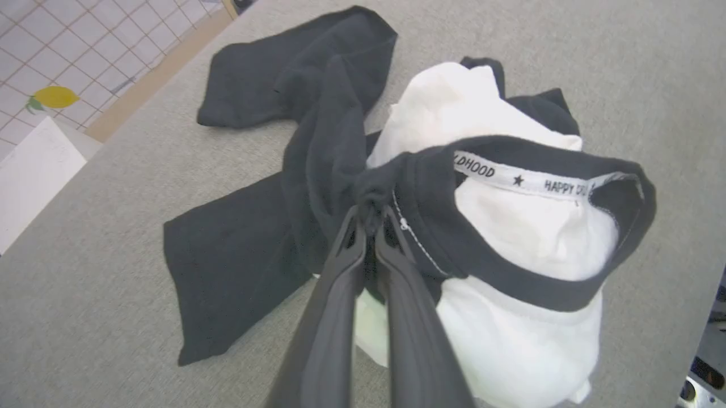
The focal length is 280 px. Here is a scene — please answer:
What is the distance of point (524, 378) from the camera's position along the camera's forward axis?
0.380 feet

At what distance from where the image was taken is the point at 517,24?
0.778ft

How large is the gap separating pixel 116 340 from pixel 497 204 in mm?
250

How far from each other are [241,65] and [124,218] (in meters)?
0.160

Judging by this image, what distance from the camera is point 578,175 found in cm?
12.7

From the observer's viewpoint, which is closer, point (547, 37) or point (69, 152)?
point (547, 37)

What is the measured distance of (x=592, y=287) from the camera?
12.5 centimetres

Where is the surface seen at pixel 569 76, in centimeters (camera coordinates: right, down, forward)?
(16.8, -9.4, 21.9)

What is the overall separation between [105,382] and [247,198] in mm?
150

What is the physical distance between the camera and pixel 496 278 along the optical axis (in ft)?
0.384

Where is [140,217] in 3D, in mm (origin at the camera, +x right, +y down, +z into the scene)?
(-168, 18, 209)

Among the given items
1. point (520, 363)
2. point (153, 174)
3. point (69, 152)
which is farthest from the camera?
point (69, 152)

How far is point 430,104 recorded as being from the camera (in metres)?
0.160

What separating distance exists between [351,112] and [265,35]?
155 millimetres

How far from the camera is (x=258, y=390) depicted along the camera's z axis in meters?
0.161

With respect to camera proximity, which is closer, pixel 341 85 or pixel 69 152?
pixel 341 85

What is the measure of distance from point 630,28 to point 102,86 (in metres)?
0.911

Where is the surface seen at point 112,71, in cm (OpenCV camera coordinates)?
(-56.0, -27.6, 60.5)

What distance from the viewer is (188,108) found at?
0.243m

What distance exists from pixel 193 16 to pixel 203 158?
2.234 ft

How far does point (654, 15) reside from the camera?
0.769ft

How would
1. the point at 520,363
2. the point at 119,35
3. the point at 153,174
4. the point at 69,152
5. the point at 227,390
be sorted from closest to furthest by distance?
the point at 520,363, the point at 227,390, the point at 153,174, the point at 69,152, the point at 119,35

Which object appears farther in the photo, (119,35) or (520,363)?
(119,35)
